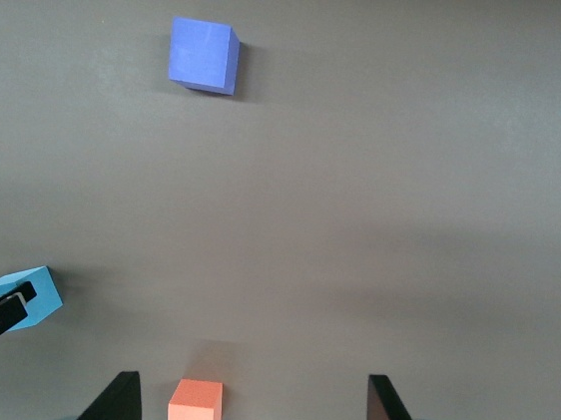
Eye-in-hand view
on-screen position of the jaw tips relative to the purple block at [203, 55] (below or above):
Below
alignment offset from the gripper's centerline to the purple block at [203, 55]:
Left 6.7 cm, then up 21.9 cm
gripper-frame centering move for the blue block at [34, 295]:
Left 28.7 cm, then down 4.1 cm
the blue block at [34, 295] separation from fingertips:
41.7 cm
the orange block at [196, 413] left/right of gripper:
Left
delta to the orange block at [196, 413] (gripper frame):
Left 9.9 cm, then down 20.2 cm, then forward 31.5 cm
